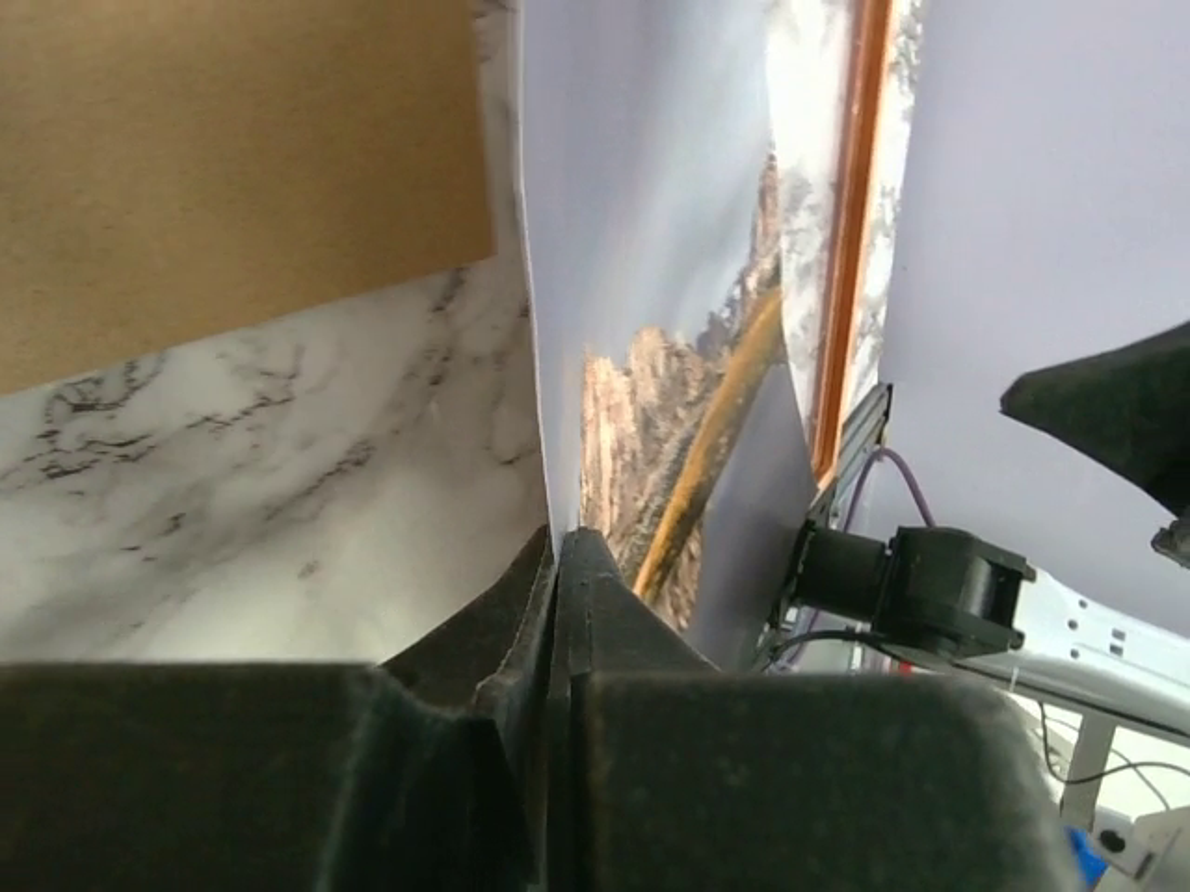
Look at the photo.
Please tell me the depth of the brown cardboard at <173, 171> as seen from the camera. About 0.119 m
